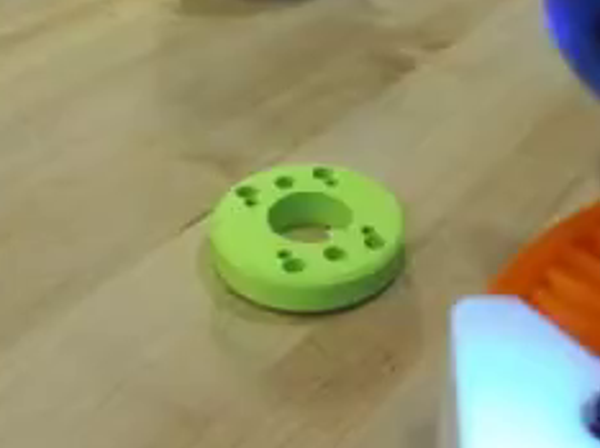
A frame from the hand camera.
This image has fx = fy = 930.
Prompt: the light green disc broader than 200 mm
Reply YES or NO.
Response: NO.

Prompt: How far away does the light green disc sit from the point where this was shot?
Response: 442 mm.

